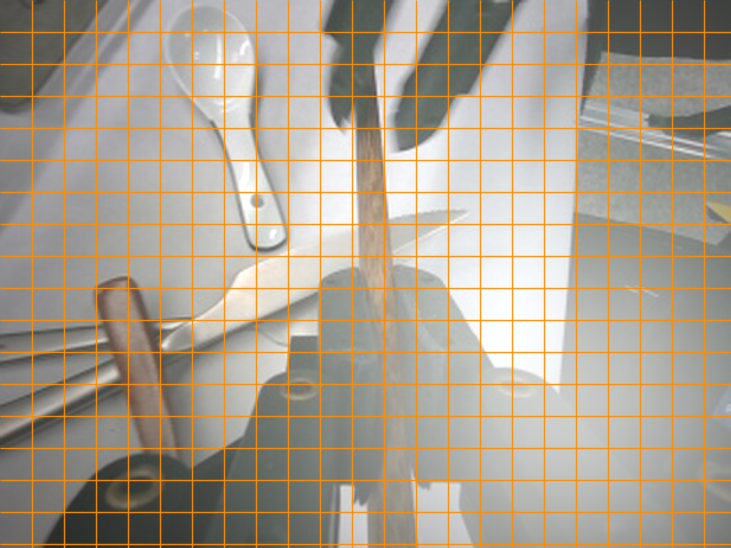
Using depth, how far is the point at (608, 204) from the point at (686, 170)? approx 22.2 centimeters
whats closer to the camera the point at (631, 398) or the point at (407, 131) The closer one is the point at (407, 131).
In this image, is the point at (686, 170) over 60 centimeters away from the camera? Yes.
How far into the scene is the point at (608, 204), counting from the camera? 107.6 centimeters.
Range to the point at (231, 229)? Roughly 21.4 centimeters.
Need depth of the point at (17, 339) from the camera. That's 17.9 centimeters.
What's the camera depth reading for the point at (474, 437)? 7.2 centimeters.
